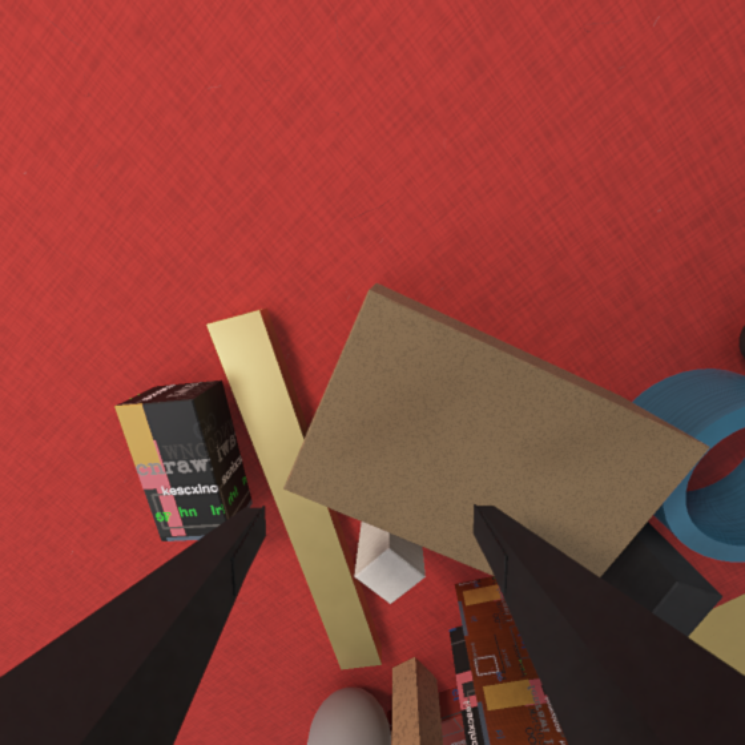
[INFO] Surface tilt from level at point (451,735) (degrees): 0
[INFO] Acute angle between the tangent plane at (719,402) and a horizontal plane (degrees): 90
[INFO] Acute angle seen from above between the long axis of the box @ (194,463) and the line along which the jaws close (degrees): 84
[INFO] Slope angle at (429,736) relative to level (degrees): 90
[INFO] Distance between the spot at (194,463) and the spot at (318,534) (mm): 98
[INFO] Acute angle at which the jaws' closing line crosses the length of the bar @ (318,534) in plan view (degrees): 75
